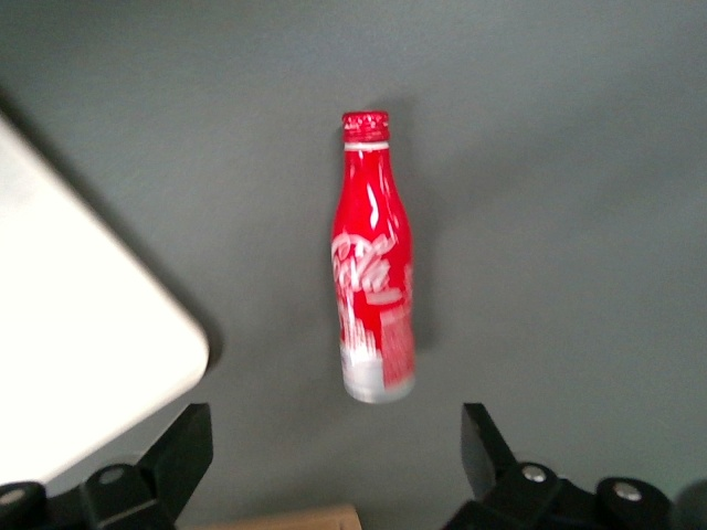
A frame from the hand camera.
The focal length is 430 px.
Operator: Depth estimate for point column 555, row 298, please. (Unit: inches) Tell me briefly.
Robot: Approximately 12.7 in.
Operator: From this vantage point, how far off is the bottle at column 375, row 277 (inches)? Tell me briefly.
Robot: It's about 10.2 in away.
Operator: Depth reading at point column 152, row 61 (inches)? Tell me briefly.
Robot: About 10.4 in.
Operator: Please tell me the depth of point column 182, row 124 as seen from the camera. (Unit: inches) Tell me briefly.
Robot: Its depth is about 10.9 in.
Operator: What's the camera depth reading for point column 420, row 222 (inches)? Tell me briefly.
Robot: 11.9 in, roughly.
